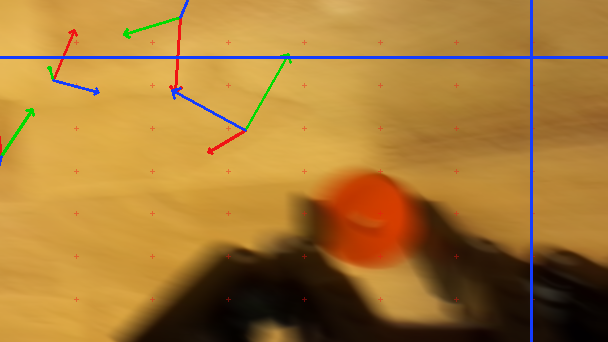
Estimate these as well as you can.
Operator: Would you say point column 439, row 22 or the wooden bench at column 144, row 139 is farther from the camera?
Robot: wooden bench at column 144, row 139
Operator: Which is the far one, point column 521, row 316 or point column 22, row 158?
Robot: point column 22, row 158
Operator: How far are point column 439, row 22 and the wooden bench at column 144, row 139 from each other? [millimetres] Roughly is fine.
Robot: 180
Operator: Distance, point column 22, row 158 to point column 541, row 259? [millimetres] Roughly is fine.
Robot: 342
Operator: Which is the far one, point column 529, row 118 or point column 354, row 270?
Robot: point column 354, row 270
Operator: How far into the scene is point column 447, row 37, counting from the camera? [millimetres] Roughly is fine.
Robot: 185
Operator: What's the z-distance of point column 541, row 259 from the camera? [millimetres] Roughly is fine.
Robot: 120
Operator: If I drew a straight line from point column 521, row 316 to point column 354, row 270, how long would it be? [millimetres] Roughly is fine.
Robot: 131
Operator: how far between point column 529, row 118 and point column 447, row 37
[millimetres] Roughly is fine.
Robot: 47
